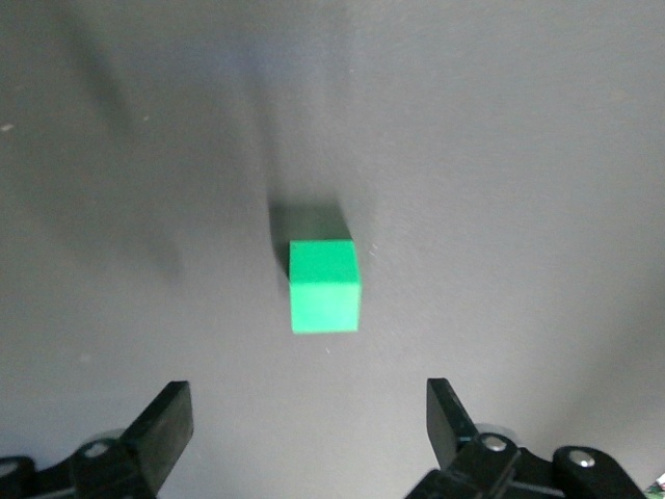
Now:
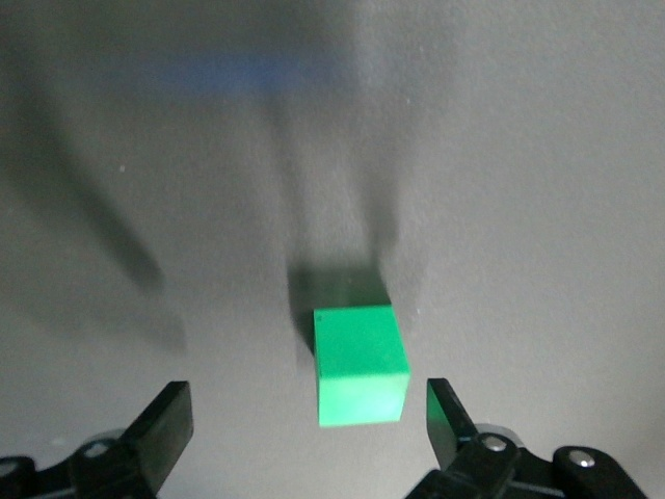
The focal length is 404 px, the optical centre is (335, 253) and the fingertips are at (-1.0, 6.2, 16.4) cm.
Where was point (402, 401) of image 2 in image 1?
[358, 311]
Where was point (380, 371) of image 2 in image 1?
[338, 281]
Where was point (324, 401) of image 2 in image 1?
[296, 309]
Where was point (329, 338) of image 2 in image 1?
[302, 263]
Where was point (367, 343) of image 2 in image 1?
[331, 267]
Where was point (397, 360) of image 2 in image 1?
[352, 276]
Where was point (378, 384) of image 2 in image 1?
[337, 292]
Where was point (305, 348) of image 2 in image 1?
[283, 275]
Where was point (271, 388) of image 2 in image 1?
[257, 312]
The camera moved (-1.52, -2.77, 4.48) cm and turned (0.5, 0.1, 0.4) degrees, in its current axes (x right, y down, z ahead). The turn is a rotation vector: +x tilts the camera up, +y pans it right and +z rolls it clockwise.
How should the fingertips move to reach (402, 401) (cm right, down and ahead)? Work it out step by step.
In image 1: (358, 311)
Lens distortion: small
With the camera's turn undone = (358, 311) rotated by (-0.5, -0.1, -0.4) degrees = (358, 314)
Disparity in y = 314 - 401 = -87 px
Pixels from centre = 314 - 253 = 61 px
Depth = (focal length × move down - pixels from centre × move ahead) / disparity = (404 × (-2.77) - 61 × 4.48) / (-87) = (-1119.08 - 273.28) / (-87) = -1392.36 / (-87) = 16.0 cm
Right of the camera = (x - centre x) × depth / focal length = (402 - 335) × 16.0 / 404 = 2.7 cm
Down from the camera = (y - centre y) × depth / focal length = (401 - 253) × 16.0 / 404 = 5.9 cm
Offset = (right, down, depth) - fingertips = (2.7, 5.9, 16.0) - (-1.0, 6.2, 16.4) = (3.7, -0.3, -0.4) cm
Between the fingers? maybe
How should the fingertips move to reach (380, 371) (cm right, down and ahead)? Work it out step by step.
In image 1: (338, 281)
Lens distortion: small
With the camera's turn undone = (338, 281) rotated by (-0.5, -0.1, -0.4) degrees = (338, 285)
Disparity in y = 285 - 371 = -86 px
Pixels from centre = 285 - 253 = 32 px
Depth = (focal length × move down - pixels from centre × move ahead) / disparity = (404 × (-2.77) - 32 × 4.48) / (-86) = (-1119.08 - 143.36) / (-86) = -1262.44 / (-86) = 14.7 cm
Right of the camera = (x - centre x) × depth / focal length = (380 - 335) × 14.7 / 404 = 1.6 cm
Down from the camera = (y - centre y) × depth / focal length = (371 - 253) × 14.7 / 404 = 4.3 cm
Offset = (right, down, depth) - fingertips = (1.6, 4.3, 14.7) - (-1.0, 6.2, 16.4) = (2.6, -1.9, -1.7) cm
Between the fingers? no
